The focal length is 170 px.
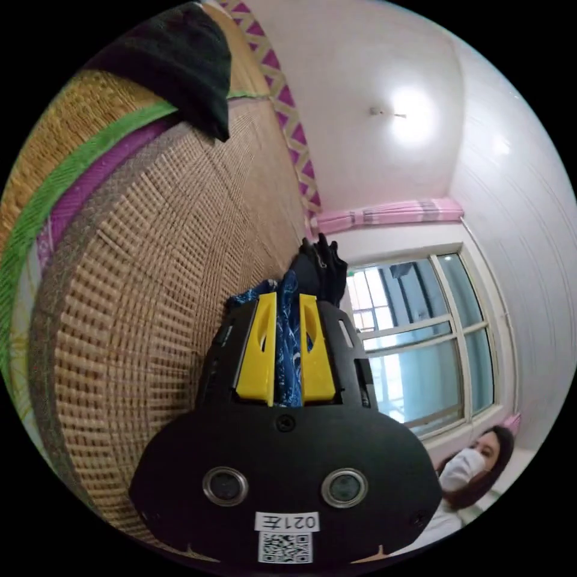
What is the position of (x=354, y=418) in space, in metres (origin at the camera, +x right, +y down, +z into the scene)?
(0.021, 0.042, 0.046)

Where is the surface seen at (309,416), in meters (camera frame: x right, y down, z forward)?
(0.006, 0.041, 0.048)

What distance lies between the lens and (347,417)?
4.7cm

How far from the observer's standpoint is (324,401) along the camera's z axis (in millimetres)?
61

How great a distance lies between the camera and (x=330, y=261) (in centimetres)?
67.2

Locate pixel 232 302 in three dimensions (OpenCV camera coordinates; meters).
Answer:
(-0.088, 0.013, 0.244)

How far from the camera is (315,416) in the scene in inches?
1.88

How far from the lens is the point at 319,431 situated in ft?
0.142

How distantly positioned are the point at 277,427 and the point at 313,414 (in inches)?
0.50

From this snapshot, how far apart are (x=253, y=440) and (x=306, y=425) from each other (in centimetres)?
1.8

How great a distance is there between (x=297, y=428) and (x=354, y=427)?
0.062 feet

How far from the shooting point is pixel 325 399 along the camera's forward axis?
0.061 metres

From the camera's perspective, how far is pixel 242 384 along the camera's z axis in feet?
0.211

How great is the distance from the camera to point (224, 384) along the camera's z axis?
0.205 feet

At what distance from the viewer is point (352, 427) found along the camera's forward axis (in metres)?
0.044

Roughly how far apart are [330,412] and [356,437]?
0.042ft
